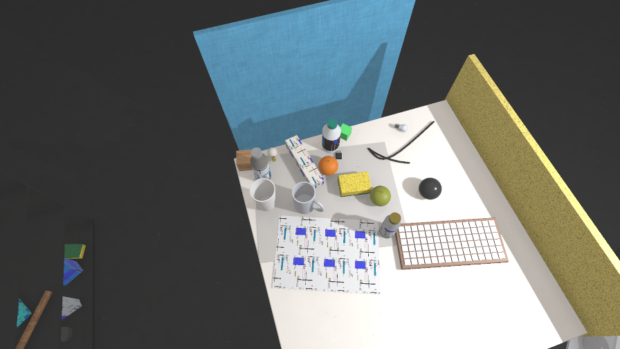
> Which of these is closer to the viewer: the box located at (304, 161) or the spot at (245, 251)?
The box located at (304, 161).
> distance camera the cup located at (263, 193)
In millimeters, please.
1053 mm.
> Which lies at the greater depth: the spot at (253, 269) or the spot at (495, 314)?
The spot at (253, 269).
> Give me the range from the camera to the spot at (304, 229). In millimeters, please.
1029 mm.
> Check which of the spot at (319, 250) and the spot at (223, 212) is farther from the camera.
The spot at (223, 212).
> In this picture, how far from the camera is the spot at (298, 165) (millimeters)?
1101 mm.
> Kindly provide the distance between the cup located at (263, 193) and the box located at (304, 161). In millimeters, please.
161 mm.
